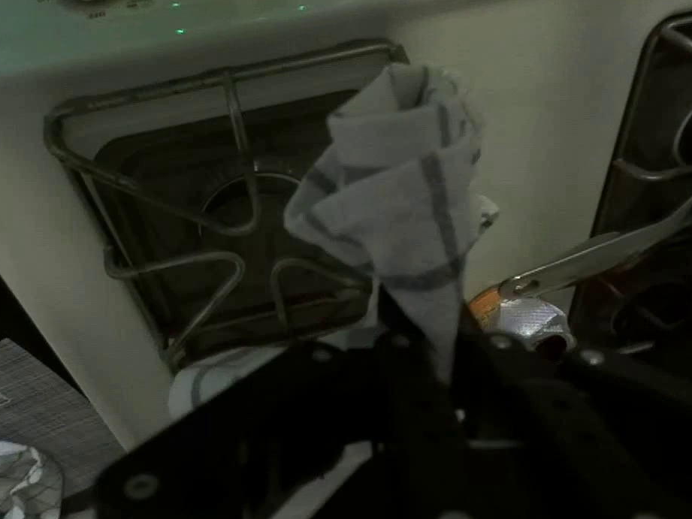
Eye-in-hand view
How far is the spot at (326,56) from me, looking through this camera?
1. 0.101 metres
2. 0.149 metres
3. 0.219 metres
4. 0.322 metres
4. 0.322 metres

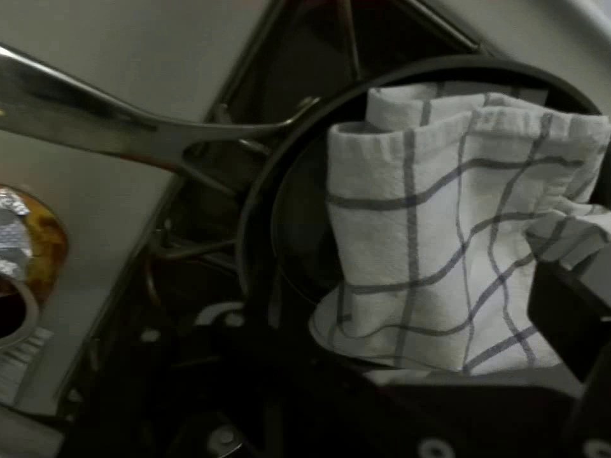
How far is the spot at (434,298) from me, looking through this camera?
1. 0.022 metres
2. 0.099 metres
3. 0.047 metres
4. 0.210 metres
4. 0.210 metres

